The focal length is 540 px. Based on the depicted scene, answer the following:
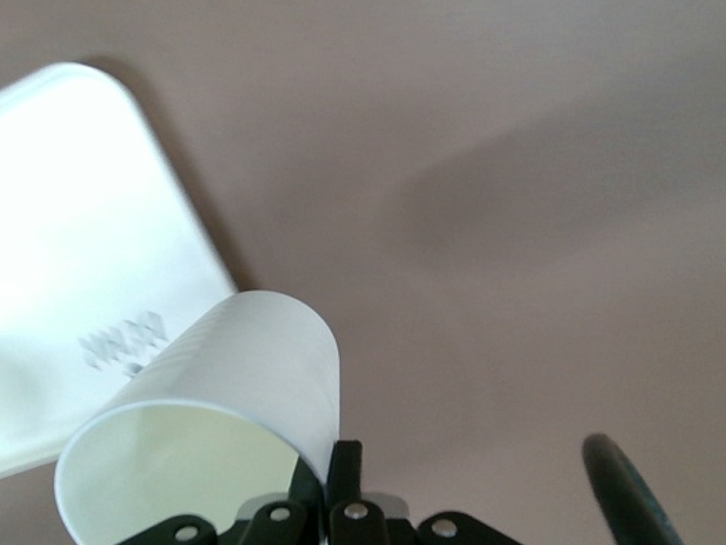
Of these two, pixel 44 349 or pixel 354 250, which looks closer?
pixel 354 250

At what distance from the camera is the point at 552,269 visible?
0.313m

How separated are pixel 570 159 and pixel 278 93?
163 millimetres

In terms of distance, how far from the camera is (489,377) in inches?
13.49

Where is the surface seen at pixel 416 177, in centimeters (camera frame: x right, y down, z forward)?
(3.0, -5.3, 30.0)

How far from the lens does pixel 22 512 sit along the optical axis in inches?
16.72

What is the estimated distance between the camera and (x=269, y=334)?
16.6 cm

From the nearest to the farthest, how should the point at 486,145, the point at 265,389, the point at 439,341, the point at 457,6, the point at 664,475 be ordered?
the point at 265,389, the point at 457,6, the point at 486,145, the point at 439,341, the point at 664,475

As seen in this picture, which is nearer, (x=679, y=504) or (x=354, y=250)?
(x=354, y=250)

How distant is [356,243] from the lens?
0.317 metres

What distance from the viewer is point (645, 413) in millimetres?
342

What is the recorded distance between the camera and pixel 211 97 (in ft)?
0.963

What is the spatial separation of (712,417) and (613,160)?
0.185 meters

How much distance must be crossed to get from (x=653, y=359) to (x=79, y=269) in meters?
0.363

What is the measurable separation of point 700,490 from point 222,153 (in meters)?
0.383

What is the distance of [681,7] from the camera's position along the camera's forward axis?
257 mm

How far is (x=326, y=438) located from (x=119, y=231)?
233 millimetres

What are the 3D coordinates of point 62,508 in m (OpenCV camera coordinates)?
(-0.075, 0.059, 0.133)

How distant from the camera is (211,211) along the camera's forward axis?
1.042ft

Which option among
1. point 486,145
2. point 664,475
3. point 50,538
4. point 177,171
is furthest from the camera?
point 50,538

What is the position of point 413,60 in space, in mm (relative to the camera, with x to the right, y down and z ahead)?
(26, -111, 277)

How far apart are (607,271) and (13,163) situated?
0.355m

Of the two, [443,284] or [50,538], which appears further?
[50,538]
